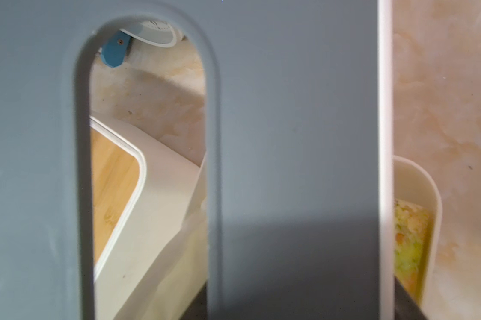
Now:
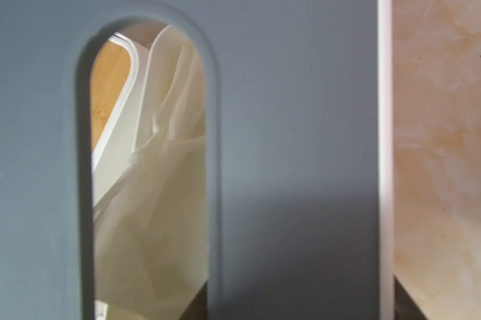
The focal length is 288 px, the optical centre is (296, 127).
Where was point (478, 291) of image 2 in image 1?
out of view
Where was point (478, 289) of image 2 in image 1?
out of view
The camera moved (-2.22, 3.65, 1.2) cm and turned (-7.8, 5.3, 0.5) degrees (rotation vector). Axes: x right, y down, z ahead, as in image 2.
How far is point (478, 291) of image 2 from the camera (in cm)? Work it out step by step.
Same point in image 1: out of view, so can't triangulate
Depth ≈ 15.3 cm
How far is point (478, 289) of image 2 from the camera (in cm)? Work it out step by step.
Same point in image 1: out of view, so can't triangulate
Depth ≈ 15.3 cm
